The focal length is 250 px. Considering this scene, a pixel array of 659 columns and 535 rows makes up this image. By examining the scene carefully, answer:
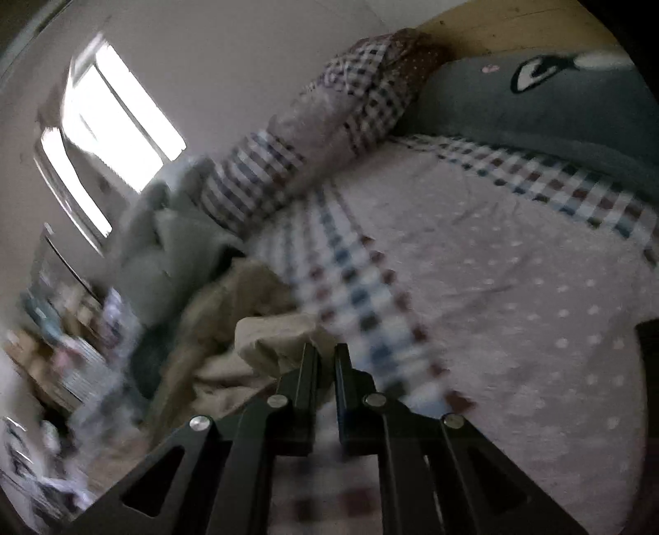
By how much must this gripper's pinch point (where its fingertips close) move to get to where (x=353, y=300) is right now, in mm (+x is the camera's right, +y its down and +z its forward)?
(37, -15, 205)

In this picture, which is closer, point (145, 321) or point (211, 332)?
point (211, 332)

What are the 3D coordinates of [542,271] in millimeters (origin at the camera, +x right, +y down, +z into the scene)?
(234, -14, 197)

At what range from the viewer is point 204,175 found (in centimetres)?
80.6

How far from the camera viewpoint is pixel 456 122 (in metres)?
0.482

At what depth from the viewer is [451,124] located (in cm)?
50.6

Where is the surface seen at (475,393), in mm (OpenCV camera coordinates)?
(119, 86, 161)

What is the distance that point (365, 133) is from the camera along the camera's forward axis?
66.7cm

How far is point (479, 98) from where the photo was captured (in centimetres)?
37.1

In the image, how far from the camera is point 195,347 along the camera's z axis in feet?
1.160

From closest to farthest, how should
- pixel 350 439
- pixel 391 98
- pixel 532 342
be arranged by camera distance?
pixel 350 439 → pixel 532 342 → pixel 391 98

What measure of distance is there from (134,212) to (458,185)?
797mm

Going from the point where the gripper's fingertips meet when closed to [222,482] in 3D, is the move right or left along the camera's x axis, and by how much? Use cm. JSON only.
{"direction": "left", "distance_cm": 2.5}

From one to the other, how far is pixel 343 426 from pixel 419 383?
16.0 centimetres

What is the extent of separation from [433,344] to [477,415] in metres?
0.090

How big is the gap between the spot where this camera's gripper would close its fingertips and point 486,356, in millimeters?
149

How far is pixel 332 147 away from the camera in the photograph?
66.7 cm

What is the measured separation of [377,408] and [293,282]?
0.373 meters

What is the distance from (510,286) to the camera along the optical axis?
0.216 m

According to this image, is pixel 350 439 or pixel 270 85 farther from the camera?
pixel 270 85

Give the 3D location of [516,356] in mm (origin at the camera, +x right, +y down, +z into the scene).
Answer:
(157, 59, 158)

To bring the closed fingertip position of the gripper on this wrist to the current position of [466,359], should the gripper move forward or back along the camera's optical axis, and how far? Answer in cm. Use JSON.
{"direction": "forward", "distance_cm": 6.3}

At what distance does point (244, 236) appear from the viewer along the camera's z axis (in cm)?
76.7

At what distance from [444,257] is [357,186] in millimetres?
356

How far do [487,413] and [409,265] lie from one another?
21.2 centimetres

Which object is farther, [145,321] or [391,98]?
[391,98]

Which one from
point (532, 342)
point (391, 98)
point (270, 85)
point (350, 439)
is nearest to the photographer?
point (350, 439)
